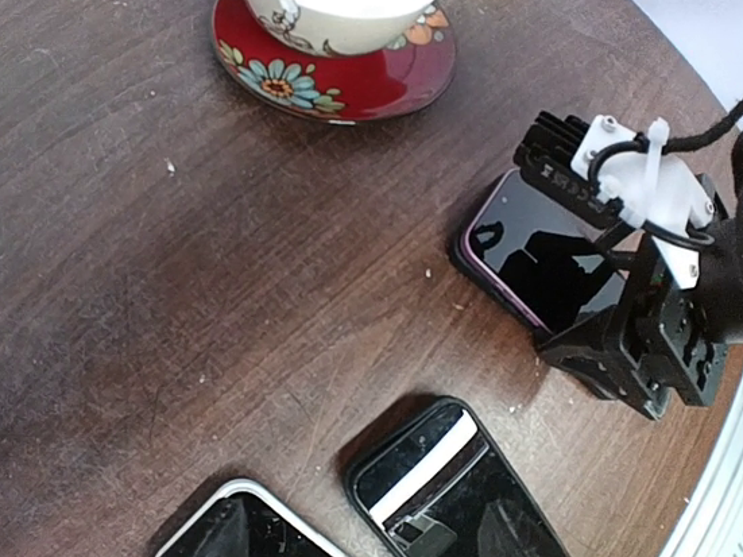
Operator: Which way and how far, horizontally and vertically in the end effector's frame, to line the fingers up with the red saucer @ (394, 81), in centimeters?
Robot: It's 1.8 cm right and 9.7 cm up.
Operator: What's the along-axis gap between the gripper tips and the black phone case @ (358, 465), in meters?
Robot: About 0.090 m along the axis.
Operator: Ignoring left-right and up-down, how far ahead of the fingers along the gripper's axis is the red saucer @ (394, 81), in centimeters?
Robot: About 22.8 cm.
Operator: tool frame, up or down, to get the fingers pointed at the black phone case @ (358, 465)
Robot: It's down in the gripper's frame.
